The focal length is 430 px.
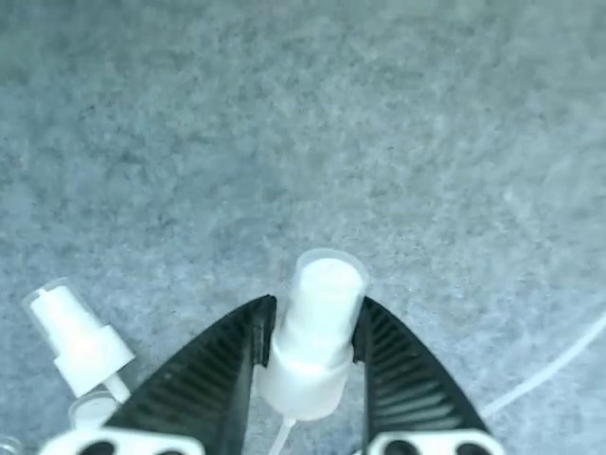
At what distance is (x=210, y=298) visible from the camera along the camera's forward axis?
0.17m

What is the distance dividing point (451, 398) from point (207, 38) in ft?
0.49

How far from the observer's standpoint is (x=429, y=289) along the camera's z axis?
170 millimetres

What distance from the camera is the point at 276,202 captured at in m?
0.17

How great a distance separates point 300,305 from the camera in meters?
0.11

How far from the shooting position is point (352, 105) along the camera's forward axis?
165 mm

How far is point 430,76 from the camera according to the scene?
6.41 inches

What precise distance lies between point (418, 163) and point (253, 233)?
7.0cm

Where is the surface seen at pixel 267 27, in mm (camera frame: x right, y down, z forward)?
(-17, -77, 163)

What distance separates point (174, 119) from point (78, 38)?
0.157ft

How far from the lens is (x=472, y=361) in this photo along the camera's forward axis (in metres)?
0.17

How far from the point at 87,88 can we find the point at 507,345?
19.4 centimetres

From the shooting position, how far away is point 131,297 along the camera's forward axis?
0.17 meters

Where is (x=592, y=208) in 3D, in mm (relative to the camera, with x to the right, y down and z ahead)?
(108, -8, 166)

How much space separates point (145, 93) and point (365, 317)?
0.397 ft

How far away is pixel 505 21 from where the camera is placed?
16.0cm

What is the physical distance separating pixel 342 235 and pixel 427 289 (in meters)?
0.04

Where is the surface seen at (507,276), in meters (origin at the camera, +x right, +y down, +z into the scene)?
(0.076, 0.019, 0.169)
